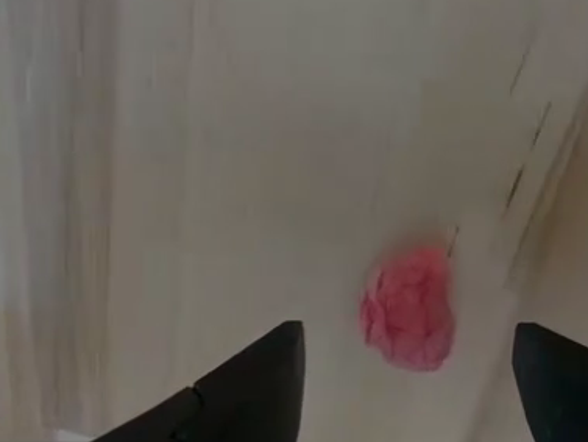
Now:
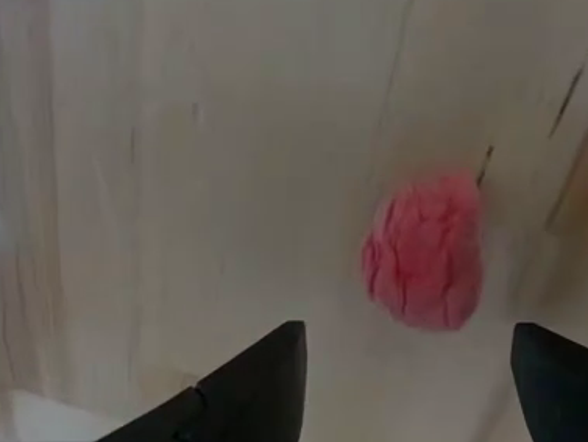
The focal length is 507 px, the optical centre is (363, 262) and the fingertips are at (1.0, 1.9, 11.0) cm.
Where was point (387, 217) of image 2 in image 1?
[378, 283]
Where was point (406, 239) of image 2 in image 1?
[393, 300]
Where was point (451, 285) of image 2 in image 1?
[429, 334]
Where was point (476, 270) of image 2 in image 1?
[449, 323]
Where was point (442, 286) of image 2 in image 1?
[422, 335]
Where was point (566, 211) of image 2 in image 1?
[519, 273]
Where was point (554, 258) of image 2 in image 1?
[513, 308]
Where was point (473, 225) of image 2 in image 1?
[445, 289]
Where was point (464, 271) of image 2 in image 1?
[440, 323]
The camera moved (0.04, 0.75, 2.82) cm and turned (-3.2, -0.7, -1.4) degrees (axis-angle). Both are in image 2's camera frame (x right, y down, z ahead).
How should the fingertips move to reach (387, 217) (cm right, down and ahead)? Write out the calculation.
Same point in image 1: (378, 283)
Lens distortion: small
With the camera's turn undone = (378, 283) rotated by (3.2, 0.7, 1.4) degrees = (384, 255)
Disparity in y = 255 − 217 = 38 px
Pixels from centre = 255 − 262 = -7 px
Depth = (focal length × move down − pixels from centre × move ahead) / disparity = (507 × 0.75 − (-7) × 2.82) / 38 = (380.25 − (-19.74)) / 38 = 399.99 / 38 = 10.5 cm
Right of the camera = (x − centre x) × depth / focal length = (387 − 363) × 10.5 / 507 = 0.5 cm
Down from the camera = (y − centre y) × depth / focal length = (217 − 262) × 10.5 / 507 = -0.9 cm
Offset = (right, down, depth) − fingertips = (0.5, -0.9, 10.5) − (1.0, 1.9, 11.0) = (-0.5, -2.8, -0.5) cm
If I closed now, would that point be between the fingertips? no
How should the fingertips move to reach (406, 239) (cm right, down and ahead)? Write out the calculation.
Same point in image 1: (393, 300)
Lens distortion: small
With the camera's turn undone = (393, 300) rotated by (3.2, 0.7, 1.4) degrees = (399, 272)
Disparity in y = 272 − 239 = 33 px
Pixels from centre = 272 − 262 = 10 px
Depth = (focal length × move down − pixels from centre × move ahead) / disparity = (507 × 0.75 − 10 × 2.82) / 33 = (380.25 − 28.2) / 33 = 352.05 / 33 = 10.7 cm
Right of the camera = (x − centre x) × depth / focal length = (406 − 363) × 10.7 / 507 = 0.9 cm
Down from the camera = (y − centre y) × depth / focal length = (239 − 262) × 10.7 / 507 = -0.5 cm
Offset = (right, down, depth) − fingertips = (0.9, -0.5, 10.7) − (1.0, 1.9, 11.0) = (-0.1, -2.4, -0.3) cm
If I closed now, would that point be between the fingertips? no
